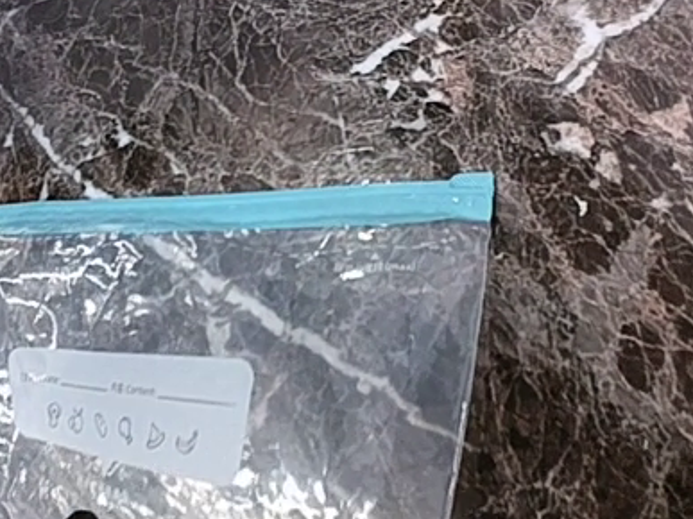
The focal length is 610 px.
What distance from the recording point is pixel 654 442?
0.153 m

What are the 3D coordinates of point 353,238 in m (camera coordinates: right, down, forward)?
(0.002, -0.006, 0.193)

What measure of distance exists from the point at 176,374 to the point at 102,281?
0.049 metres

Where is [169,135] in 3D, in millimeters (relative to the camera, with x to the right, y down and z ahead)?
(-68, -48, 226)

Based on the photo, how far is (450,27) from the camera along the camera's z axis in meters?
0.206

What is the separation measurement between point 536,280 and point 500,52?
79 mm

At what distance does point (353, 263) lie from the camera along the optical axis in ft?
0.628

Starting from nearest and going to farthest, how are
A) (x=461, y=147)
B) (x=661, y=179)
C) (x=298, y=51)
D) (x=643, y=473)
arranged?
(x=643, y=473) < (x=661, y=179) < (x=461, y=147) < (x=298, y=51)

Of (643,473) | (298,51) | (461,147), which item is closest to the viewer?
(643,473)

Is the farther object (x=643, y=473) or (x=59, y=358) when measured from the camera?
(x=59, y=358)

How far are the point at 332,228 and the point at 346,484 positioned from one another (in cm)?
8.0

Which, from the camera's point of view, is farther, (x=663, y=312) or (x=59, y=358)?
(x=59, y=358)

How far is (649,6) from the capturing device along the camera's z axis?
0.615 feet

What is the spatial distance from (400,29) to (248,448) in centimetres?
15.3

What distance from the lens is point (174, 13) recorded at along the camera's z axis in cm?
24.5

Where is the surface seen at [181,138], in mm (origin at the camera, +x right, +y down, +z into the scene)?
(-62, -46, 223)

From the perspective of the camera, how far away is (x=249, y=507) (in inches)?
7.01

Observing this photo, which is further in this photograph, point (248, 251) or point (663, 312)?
point (248, 251)

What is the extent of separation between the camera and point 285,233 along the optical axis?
200 millimetres

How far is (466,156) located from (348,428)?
0.092m

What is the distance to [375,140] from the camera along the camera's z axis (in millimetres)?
202

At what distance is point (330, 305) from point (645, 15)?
0.148m

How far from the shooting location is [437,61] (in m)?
0.203
